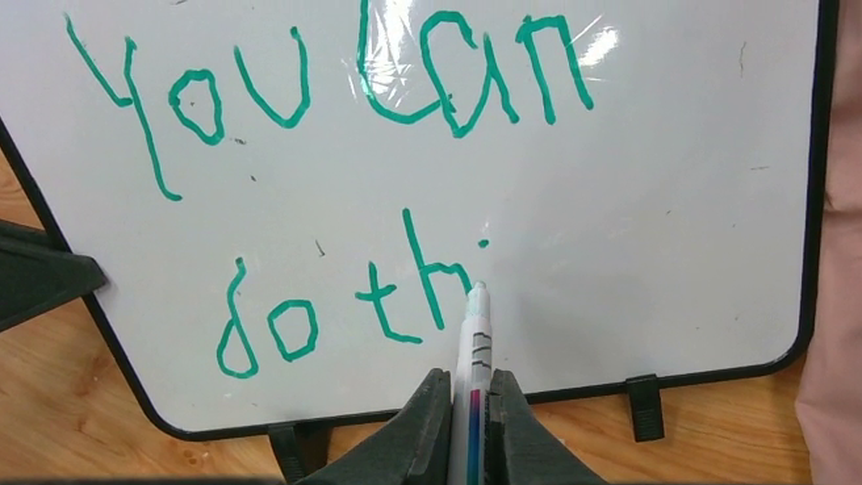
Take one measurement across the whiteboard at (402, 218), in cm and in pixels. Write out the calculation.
Actual size ~ 29.9 cm
Endpoints: (44, 218), (817, 218)
Apparent size = 817 - 44 = 773 px
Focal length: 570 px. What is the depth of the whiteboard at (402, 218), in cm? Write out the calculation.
Depth = focal length * actual size / apparent size = 570 * 29.9 / 773 = 22.0 cm
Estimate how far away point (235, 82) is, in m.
0.198
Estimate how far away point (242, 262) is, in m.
0.229
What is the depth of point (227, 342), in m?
0.246
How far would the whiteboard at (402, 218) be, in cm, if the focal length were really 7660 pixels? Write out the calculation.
Depth = focal length * actual size / apparent size = 7660 * 29.9 / 773 = 296.3 cm
